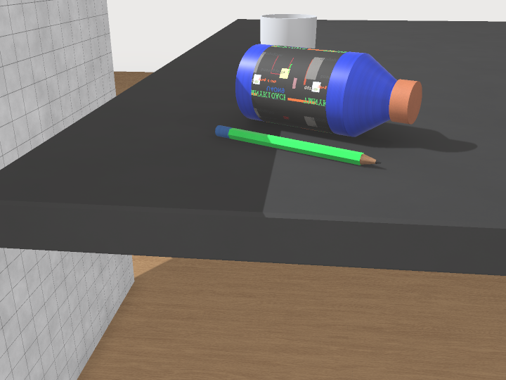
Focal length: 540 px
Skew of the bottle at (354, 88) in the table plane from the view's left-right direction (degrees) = 34
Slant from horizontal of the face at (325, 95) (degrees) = 82
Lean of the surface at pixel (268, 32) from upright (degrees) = 1
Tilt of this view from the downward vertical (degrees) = 68
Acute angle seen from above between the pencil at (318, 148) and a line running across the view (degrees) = 34
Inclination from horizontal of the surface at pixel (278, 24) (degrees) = 90
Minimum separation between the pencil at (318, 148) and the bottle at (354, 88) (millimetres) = 30
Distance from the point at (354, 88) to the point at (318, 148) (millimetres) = 52
